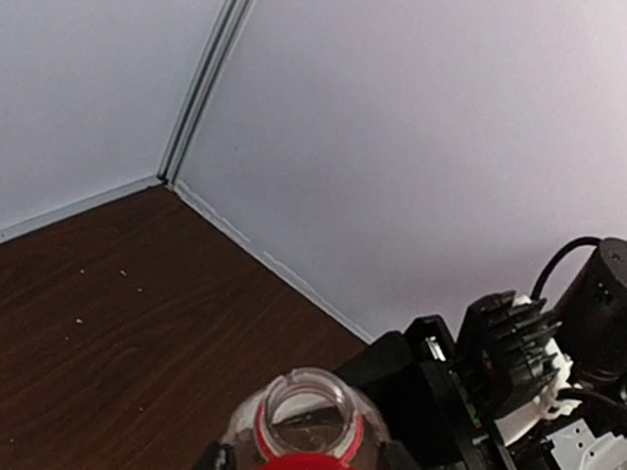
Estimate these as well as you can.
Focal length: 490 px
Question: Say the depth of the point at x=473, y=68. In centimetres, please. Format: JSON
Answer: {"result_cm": 62.5}

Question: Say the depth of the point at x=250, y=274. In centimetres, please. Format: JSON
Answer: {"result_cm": 77.2}

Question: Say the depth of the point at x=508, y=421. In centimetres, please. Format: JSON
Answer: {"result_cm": 18.9}

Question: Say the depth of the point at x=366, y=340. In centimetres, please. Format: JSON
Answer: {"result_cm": 80.7}

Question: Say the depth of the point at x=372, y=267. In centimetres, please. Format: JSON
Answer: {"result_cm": 78.4}

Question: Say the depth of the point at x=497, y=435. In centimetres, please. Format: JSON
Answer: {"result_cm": 19.4}

